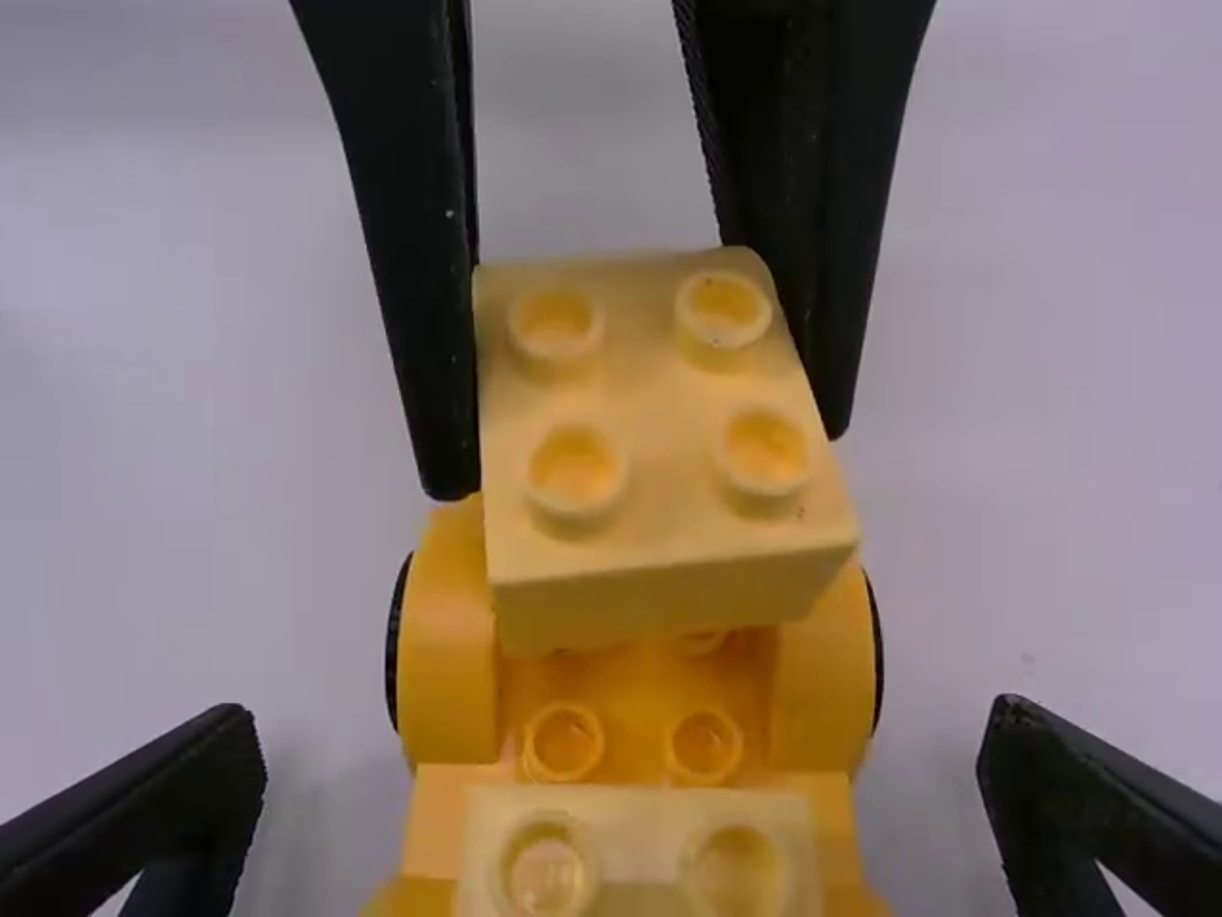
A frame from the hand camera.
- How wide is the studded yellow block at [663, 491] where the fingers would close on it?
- 32 millimeters or so.
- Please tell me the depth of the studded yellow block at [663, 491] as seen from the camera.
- It's 67 millimeters away.
